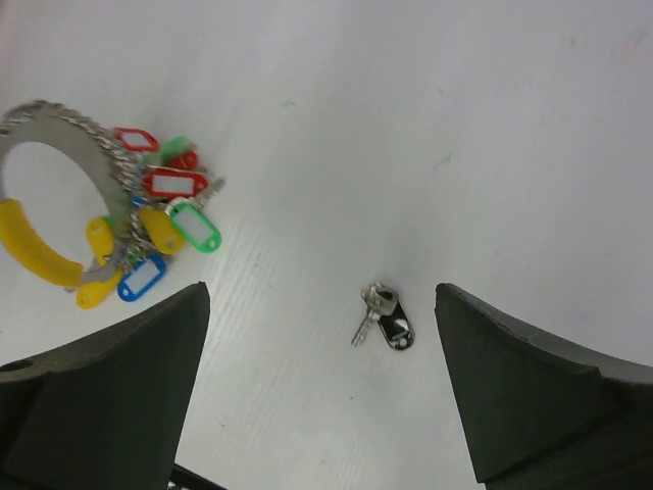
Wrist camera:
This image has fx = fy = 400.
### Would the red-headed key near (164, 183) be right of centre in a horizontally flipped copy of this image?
yes

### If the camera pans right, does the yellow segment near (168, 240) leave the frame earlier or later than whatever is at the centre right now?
earlier

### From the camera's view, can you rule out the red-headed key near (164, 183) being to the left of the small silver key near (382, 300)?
no

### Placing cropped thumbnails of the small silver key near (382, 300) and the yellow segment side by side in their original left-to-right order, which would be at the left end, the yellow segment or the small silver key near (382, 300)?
the yellow segment

